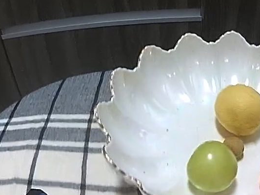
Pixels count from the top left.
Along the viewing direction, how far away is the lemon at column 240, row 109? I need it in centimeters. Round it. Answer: 31 centimeters.
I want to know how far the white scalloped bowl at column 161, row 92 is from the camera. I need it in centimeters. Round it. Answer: Estimated at 38 centimeters.
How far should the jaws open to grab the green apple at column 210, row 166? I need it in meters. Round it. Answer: 0.05 meters wide.
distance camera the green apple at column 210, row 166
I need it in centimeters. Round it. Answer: The camera is 26 centimeters from the green apple at column 210, row 166.
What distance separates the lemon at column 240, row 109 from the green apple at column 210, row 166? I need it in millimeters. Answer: Estimated: 82 millimeters.
